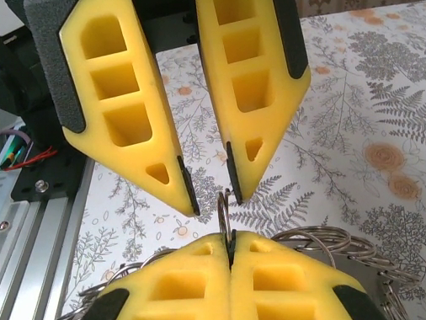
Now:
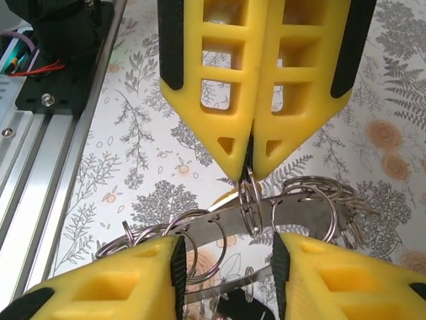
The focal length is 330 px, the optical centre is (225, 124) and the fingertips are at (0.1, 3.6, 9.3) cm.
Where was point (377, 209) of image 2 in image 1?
[394, 235]
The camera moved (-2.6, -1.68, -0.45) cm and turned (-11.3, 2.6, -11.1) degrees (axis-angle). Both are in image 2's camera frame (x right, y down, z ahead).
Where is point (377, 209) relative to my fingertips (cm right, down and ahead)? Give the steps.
In image 1: (394, 235)
Lens distortion: small
Without the rotation = (394, 235) rotated by (11.3, -2.6, 11.1) degrees = (351, 192)
Shift in x = 351 − 377 = -26 px
Pixels from centre = 351 − 225 = 126 px
Depth = (focal length × move right − pixels from centre × move ahead) ÷ shift = (330 × (-2.6) − 126 × (-0.45)) ÷ (-26) = (-858 − (-56.7)) ÷ (-26) = -801.3 ÷ (-26) = 30.8 cm
Right of the camera = (x − centre x) × depth ÷ focal length = (377 − 225) × 30.8 ÷ 330 = 14.2 cm
Down from the camera = (y − centre y) × depth ÷ focal length = (209 − 124) × 30.8 ÷ 330 = 7.9 cm
From the fingertips = (right, down, depth) − fingertips = (14.2, 7.9, 30.8) − (0.1, 3.6, 9.3) = (14.1, 4.3, 21.5) cm
Between the fingers? no
